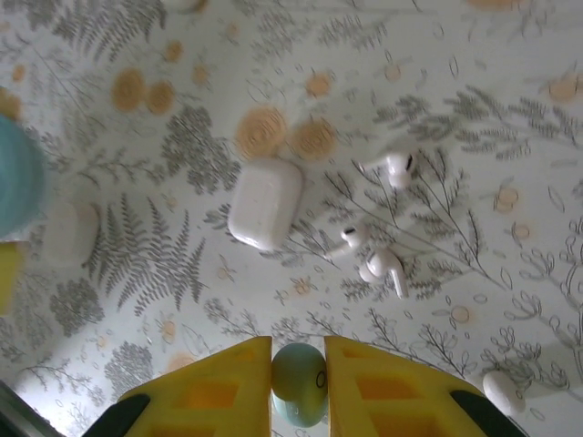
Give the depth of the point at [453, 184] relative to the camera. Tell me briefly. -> Somewhere near 20 cm.
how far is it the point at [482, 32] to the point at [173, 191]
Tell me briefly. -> About 24 cm, straight-line.
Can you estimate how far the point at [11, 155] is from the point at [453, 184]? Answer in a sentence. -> My estimate is 20 cm.
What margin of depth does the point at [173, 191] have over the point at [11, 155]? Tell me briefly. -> 19 cm farther.
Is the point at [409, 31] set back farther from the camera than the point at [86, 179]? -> No
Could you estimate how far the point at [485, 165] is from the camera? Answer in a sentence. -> That's 20 cm.
